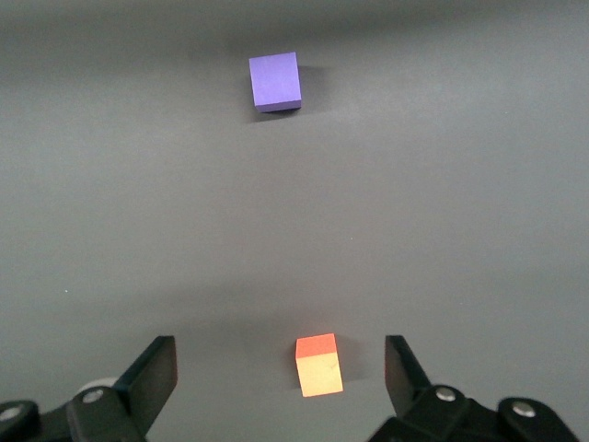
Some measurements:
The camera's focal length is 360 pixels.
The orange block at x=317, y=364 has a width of 6 cm.
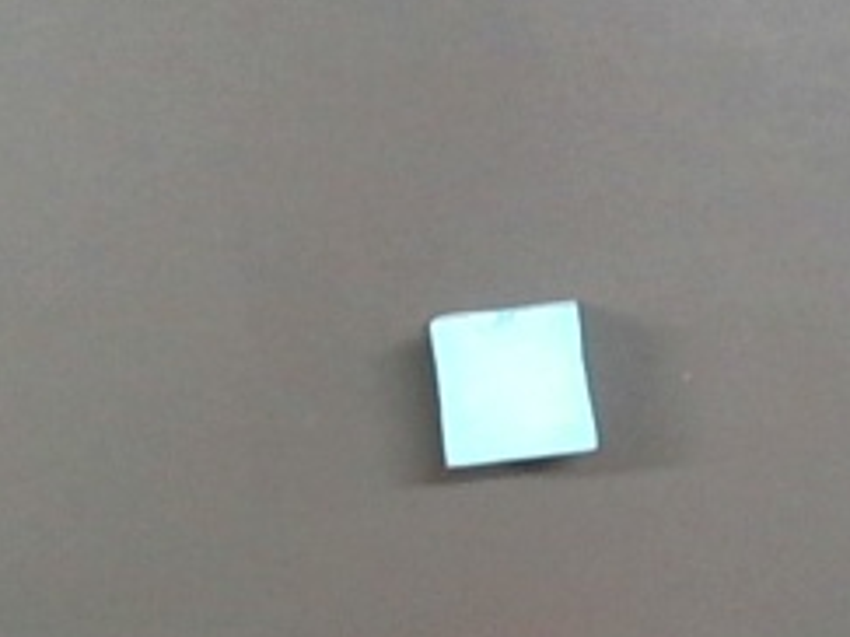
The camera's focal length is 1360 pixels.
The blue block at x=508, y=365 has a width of 6 cm.
